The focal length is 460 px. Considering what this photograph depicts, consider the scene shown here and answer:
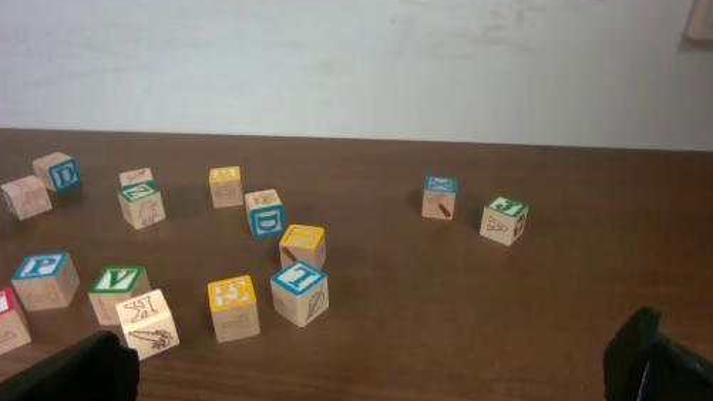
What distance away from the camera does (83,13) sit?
57.9 cm

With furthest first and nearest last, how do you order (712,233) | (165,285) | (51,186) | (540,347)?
1. (51,186)
2. (712,233)
3. (165,285)
4. (540,347)

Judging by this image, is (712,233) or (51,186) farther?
(51,186)

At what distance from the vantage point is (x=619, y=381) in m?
0.090

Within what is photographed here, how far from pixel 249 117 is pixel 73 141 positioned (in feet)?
0.806

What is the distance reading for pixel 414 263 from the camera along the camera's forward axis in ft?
1.318

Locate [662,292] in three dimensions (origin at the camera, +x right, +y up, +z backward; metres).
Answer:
(0.245, -0.074, -0.372)

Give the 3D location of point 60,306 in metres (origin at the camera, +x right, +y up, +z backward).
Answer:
(-0.227, -0.082, -0.350)

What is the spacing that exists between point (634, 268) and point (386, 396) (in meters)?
0.254

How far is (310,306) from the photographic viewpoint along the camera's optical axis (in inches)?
13.18

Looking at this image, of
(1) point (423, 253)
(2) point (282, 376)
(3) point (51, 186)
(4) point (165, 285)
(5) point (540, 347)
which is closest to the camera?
(2) point (282, 376)

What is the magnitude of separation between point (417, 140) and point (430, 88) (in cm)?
7.3

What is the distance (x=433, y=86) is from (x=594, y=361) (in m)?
0.387

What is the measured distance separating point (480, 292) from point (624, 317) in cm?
10.5

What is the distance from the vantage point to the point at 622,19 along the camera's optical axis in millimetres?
537

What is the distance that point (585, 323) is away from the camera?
34.2cm

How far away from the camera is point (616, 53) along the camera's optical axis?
55.8 centimetres

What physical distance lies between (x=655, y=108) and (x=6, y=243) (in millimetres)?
745

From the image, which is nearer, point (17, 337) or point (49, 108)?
point (17, 337)

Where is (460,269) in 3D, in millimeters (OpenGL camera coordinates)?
(88, -58, -394)

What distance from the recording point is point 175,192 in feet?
1.661

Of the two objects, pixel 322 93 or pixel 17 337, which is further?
pixel 322 93

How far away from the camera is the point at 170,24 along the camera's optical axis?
57.8cm
